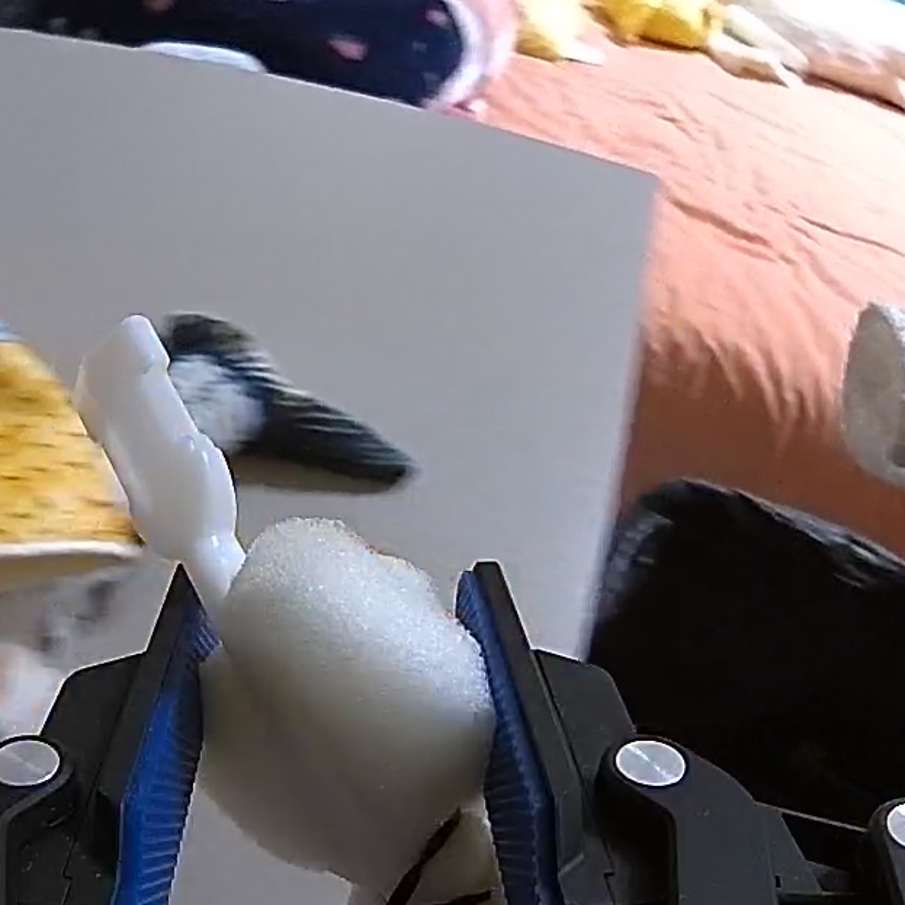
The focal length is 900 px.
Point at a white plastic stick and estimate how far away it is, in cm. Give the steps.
Position in the image: (161, 430)
Edge pixels: (124, 485), (213, 442)
Apparent size = √((213 − 124)² + (485 − 442)²) = 99 px
True size ≈ 1.5 cm
Distance = focal length × true size ÷ apparent size = 900 × 1.5 ÷ 99 = 13.6 cm
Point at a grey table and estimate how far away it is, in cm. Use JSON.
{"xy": [191, 198], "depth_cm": 39.3}
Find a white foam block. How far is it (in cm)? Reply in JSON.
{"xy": [350, 692], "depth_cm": 9.9}
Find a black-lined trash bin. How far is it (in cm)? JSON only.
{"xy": [888, 634], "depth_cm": 36.1}
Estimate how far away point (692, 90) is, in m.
1.232
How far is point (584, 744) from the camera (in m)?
0.084
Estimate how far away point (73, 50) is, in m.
0.508
